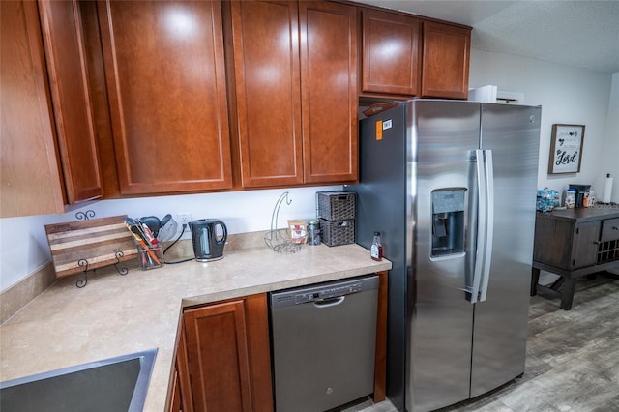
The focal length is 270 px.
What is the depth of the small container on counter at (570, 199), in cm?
296.5
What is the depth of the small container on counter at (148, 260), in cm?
152.0
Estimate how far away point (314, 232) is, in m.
1.897
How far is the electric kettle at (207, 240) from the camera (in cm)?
160.4
